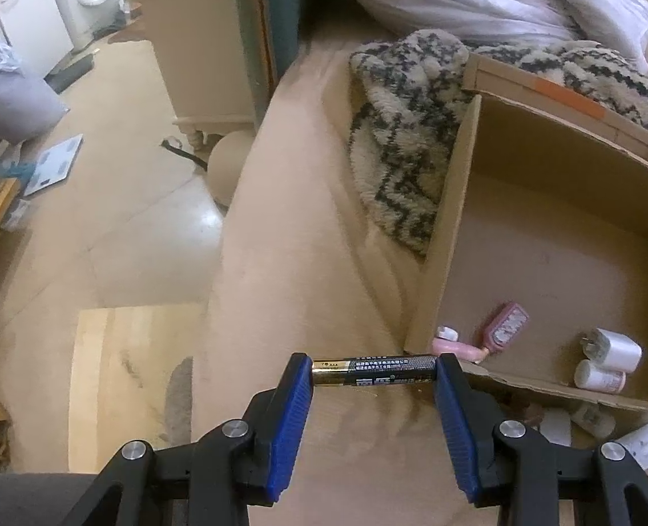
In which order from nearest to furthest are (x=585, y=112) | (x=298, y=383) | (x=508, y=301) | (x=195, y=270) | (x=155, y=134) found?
(x=298, y=383)
(x=508, y=301)
(x=585, y=112)
(x=195, y=270)
(x=155, y=134)

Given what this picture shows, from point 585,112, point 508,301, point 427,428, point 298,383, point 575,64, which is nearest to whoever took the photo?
point 298,383

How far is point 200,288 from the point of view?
0.834 meters

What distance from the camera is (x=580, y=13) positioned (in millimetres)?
421

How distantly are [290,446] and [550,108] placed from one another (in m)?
0.437

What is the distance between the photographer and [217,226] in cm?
91.3

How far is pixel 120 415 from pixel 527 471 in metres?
0.704

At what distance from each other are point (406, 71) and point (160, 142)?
3.351 ft

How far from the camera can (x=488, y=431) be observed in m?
0.073

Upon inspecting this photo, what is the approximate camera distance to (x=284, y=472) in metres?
0.077

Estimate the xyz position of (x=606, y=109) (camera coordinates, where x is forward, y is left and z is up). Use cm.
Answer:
(30.1, -34.2, 19.8)

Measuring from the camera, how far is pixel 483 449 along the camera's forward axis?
6.8 centimetres

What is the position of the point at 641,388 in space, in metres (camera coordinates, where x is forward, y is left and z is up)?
(0.227, -0.312, -0.128)

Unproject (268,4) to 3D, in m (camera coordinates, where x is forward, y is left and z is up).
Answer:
(0.378, 0.088, 0.346)

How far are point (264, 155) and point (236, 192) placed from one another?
2.17 inches

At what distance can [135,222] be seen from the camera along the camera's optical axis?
36.86 inches

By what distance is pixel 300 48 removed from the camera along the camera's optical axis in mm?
497

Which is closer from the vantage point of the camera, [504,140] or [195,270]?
[504,140]

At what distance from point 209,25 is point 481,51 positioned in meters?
0.553

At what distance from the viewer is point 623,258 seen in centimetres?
26.5

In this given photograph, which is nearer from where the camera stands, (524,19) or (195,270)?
(524,19)
